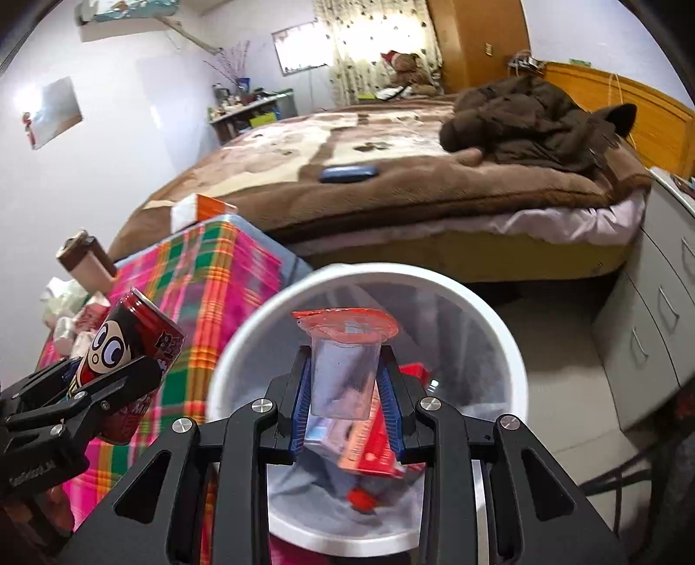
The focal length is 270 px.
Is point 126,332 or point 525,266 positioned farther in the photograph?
point 525,266

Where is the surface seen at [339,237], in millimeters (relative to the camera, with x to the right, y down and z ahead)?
(-2, -102, 519)

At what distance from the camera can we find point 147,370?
104 millimetres

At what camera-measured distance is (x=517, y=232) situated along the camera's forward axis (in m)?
0.443

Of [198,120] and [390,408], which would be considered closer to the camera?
[390,408]

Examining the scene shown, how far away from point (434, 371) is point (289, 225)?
38.2 centimetres

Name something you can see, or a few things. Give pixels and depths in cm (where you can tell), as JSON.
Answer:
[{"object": "brown tumbler", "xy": [85, 260]}, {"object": "can", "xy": [126, 360], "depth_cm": 10.2}, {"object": "clear plastic cup", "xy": [342, 365]}, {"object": "white trash bin", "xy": [508, 347], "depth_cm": 16.2}]

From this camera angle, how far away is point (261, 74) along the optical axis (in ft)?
6.233

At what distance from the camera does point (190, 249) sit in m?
0.374

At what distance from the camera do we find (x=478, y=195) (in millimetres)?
440

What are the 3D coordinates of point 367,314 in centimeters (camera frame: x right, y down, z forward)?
(1.1, 1.0, 10.9)

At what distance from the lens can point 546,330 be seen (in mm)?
638

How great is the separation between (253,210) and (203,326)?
0.364 m

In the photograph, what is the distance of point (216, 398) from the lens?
0.186m

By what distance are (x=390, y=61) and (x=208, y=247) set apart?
2.428m

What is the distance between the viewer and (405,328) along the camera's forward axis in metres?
0.283

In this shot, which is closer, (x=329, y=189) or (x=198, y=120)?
(x=329, y=189)

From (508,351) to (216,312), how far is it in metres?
0.281
